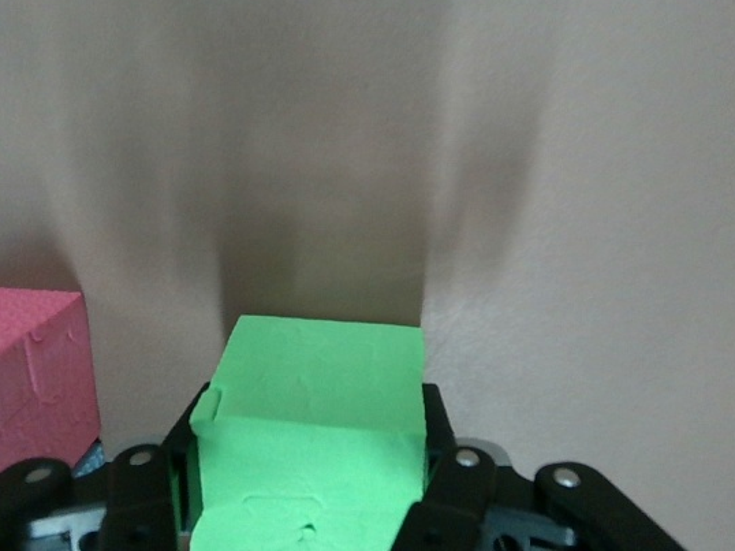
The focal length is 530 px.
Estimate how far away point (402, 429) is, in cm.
12.7
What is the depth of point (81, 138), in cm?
16.9
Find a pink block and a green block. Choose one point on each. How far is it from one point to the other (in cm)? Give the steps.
Pink block: pixel (3, 394), depth ~ 14.9 cm
Green block: pixel (308, 421), depth ~ 12.7 cm
Offset in the image plane ~ 8.8 cm
Depth offset = 14.9 - 12.7 = 2.2 cm
Total distance = sqrt(offset in the image plane**2 + depth offset**2) = sqrt(8.8**2 + 2.2**2) = 9.1 cm
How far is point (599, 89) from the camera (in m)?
0.154
